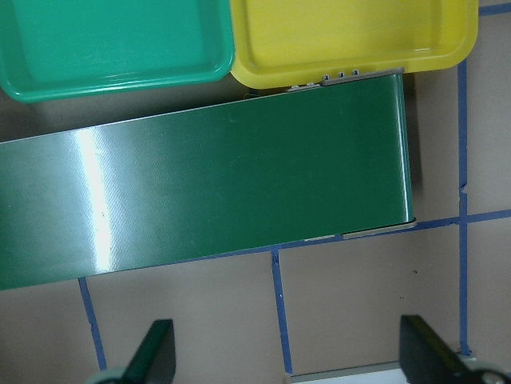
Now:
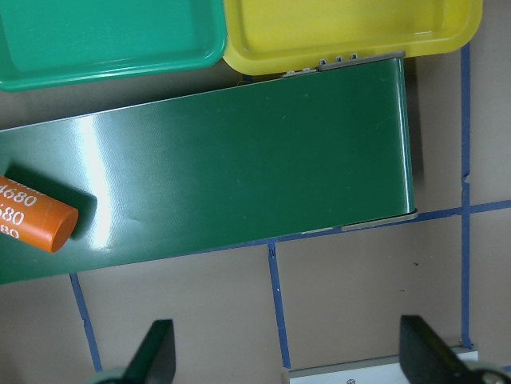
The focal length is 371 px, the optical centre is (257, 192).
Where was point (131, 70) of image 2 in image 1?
[143, 83]
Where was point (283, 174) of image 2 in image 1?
[288, 184]
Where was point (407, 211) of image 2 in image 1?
[406, 220]
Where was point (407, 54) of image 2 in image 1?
[406, 70]
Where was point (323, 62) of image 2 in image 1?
[326, 77]
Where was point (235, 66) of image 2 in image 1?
[242, 80]
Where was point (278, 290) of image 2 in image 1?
[281, 295]
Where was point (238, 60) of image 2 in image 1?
[245, 74]
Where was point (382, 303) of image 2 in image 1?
[382, 310]
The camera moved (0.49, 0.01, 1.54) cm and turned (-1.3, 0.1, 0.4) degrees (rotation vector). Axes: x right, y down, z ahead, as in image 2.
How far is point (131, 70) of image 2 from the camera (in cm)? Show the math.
In image 1: (143, 83)
Lens distortion: small
Corrected for the turn = (143, 83) rotated by (1.3, -0.1, -0.4) degrees = (141, 75)
Disparity in x = 141 - 131 = 10 px
Pixels from centre = 141 - 257 = -116 px
Depth = (focal length * move right - pixels from centre * move ahead) / disparity = (371 * 0.49 - (-116) * 1.54) / 10 = (181.79 - (-178.64)) / 10 = 360.43 / 10 = 36.0 cm
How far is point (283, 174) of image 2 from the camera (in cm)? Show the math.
In image 1: (288, 184)
Lens distortion: small
Corrected for the turn = (288, 184) rotated by (1.3, -0.1, -0.4) degrees = (287, 175)
Disparity in x = 287 - 283 = 4 px, too small to triangulate
Depth by eye ≈ 35.8 cm
